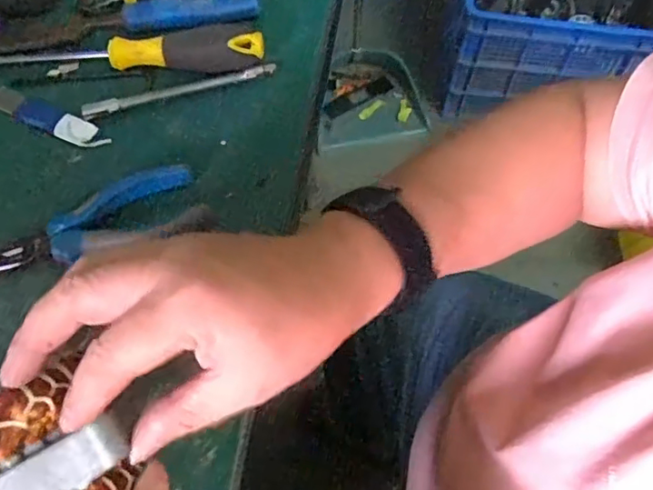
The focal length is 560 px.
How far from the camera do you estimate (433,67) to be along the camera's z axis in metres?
1.566

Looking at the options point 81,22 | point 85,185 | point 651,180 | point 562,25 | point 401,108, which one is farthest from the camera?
point 401,108

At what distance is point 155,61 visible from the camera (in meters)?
0.410

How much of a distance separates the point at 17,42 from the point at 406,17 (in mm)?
1261

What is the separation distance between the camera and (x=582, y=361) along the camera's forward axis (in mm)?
293

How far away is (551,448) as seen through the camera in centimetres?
27.9

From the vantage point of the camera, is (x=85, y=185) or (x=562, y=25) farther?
(x=562, y=25)

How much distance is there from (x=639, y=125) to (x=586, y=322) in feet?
0.352

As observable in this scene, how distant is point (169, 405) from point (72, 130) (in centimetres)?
24.3

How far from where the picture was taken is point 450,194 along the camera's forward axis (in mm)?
295

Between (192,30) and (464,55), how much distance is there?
0.949 meters

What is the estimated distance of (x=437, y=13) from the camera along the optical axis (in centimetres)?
146.9

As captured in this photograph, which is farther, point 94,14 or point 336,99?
point 336,99

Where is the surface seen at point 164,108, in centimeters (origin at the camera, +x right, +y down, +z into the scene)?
(-11.7, -10.0, 40.3)

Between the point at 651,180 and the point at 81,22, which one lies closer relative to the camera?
the point at 651,180

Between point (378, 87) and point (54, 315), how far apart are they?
4.432ft

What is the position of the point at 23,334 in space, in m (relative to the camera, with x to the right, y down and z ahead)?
(-0.115, 0.033, 0.222)

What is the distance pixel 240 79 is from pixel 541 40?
979 millimetres

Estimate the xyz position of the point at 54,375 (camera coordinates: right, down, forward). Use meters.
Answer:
(-0.112, 0.052, 0.242)

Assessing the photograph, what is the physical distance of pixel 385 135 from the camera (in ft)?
4.565

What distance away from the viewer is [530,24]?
112.9cm

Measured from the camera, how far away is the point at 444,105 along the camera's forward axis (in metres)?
1.491

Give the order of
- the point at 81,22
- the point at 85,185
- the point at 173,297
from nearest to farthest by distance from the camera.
the point at 173,297 → the point at 85,185 → the point at 81,22
